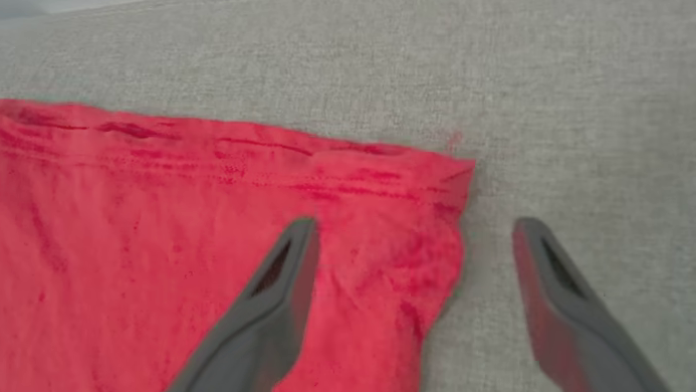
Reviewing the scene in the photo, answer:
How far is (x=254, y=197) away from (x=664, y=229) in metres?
0.15

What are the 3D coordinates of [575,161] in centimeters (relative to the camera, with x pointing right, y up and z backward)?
(8.1, 1.3, -16.7)

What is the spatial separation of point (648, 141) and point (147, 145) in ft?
0.69

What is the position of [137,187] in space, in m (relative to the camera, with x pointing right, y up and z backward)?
(-0.093, 0.004, -0.231)

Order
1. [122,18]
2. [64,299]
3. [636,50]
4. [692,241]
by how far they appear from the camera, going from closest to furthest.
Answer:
[692,241]
[636,50]
[64,299]
[122,18]

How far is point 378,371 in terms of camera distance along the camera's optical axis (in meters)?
0.17

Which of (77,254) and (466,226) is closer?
(466,226)

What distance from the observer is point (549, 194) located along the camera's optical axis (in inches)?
6.54

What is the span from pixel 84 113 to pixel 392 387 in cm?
19.9

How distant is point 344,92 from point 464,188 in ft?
0.23

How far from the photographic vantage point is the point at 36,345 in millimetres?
227

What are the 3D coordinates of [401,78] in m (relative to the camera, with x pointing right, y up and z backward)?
(0.022, 0.049, -0.202)

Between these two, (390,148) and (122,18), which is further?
(122,18)

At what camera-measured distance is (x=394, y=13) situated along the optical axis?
214 millimetres

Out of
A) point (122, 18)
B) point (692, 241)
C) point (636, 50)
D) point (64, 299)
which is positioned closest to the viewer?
point (692, 241)

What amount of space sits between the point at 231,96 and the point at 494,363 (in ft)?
0.52

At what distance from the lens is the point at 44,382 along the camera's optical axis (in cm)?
22.1

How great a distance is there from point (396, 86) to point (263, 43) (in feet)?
0.23

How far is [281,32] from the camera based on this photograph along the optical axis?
23.3 centimetres

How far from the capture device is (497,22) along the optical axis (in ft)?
0.64

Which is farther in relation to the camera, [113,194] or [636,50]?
[113,194]

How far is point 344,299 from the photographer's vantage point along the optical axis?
0.18 metres

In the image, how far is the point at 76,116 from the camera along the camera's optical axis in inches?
10.10
